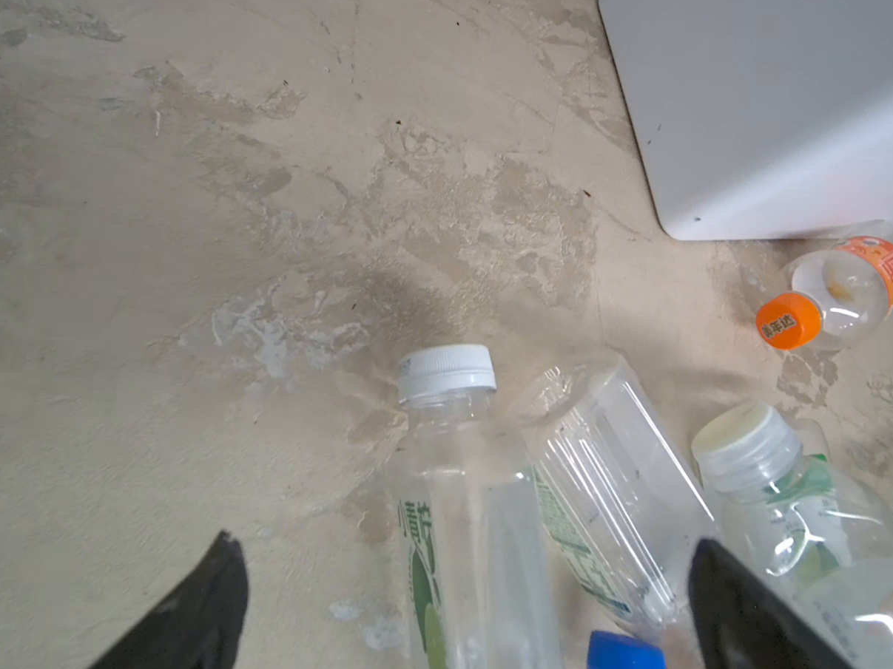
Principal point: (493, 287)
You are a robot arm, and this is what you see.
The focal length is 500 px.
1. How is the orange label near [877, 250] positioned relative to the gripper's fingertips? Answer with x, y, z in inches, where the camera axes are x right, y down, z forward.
(10.8, -2.7, 9.4)
